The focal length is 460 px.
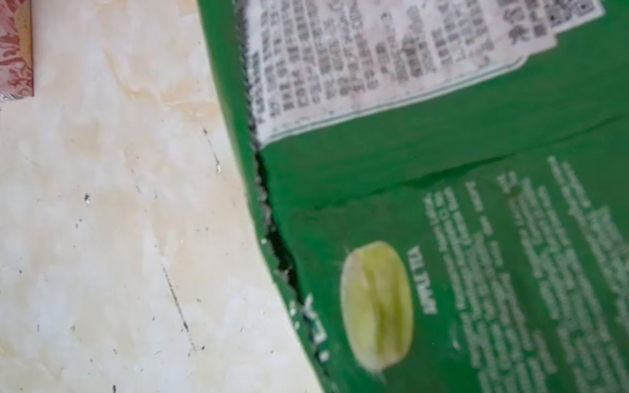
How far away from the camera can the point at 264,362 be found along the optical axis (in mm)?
167

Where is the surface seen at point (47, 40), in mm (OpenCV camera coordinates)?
(-118, -66, 225)

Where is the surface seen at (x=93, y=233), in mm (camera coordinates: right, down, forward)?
(-93, 14, 213)

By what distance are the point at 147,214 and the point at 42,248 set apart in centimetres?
7.2

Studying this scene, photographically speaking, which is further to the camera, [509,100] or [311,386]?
[311,386]

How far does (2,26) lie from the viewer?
0.715 ft

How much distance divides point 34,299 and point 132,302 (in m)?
0.066

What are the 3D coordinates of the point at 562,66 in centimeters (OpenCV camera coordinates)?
(5.2, -2.6, 8.8)

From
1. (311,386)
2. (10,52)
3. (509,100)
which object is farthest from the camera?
(10,52)

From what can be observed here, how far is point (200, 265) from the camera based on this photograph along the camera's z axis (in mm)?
181

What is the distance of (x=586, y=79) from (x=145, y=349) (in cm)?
18.6

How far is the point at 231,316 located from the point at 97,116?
0.331 ft

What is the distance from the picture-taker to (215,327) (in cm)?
17.9

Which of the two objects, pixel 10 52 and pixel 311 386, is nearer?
pixel 311 386

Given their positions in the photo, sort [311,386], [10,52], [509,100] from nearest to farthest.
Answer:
[509,100]
[311,386]
[10,52]

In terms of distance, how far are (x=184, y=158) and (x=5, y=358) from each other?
0.497 ft

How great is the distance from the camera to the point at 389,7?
11.0 cm

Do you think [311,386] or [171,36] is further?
[171,36]

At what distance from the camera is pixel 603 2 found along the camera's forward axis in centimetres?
8.7

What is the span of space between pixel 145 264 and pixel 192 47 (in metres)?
0.083

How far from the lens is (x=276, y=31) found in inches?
5.03

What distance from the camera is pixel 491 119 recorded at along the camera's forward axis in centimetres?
9.2

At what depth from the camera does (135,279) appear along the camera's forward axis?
0.200 m
